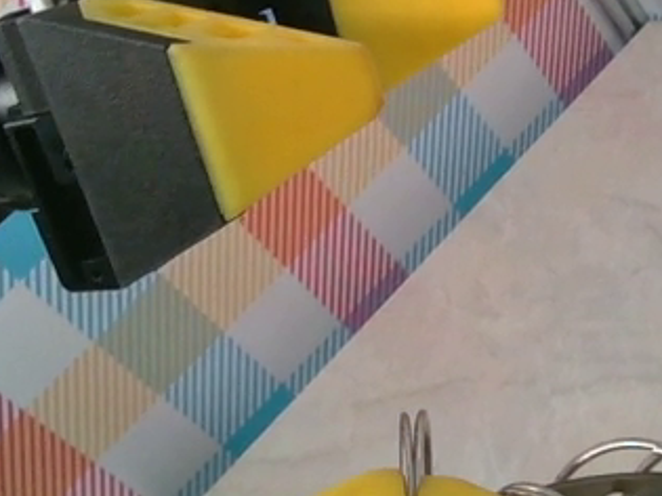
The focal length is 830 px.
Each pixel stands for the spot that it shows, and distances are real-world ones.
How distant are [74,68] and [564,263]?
553 millimetres

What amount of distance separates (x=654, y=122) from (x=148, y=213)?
0.64 metres

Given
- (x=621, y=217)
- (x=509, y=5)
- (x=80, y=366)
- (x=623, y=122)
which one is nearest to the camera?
(x=621, y=217)

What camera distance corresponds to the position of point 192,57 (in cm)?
15.1

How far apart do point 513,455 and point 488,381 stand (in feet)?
0.26

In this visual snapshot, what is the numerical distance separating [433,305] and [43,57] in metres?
0.61

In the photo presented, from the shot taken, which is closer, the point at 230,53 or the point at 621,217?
the point at 230,53

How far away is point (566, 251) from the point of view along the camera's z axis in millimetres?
667

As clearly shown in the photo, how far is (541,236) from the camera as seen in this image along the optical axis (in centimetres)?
70.6

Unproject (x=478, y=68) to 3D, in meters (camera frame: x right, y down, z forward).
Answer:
(0.158, -0.192, 0.865)

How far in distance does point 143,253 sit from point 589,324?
47.1 centimetres

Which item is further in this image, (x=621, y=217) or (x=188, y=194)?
(x=621, y=217)

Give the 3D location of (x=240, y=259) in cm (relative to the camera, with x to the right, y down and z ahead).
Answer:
(-8.7, 1.0, 82.6)

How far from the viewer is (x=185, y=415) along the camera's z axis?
844 millimetres

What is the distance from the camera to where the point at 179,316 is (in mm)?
819

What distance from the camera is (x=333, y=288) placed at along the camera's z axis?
2.839ft

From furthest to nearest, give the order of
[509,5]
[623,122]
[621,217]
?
[509,5] > [623,122] > [621,217]

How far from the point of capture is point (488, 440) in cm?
57.7

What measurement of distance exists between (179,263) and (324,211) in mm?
152

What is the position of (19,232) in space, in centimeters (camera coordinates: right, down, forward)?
(-27.4, -1.5, 75.5)

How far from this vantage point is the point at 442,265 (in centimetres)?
78.6

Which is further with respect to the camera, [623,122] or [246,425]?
[246,425]

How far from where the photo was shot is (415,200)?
34.48 inches
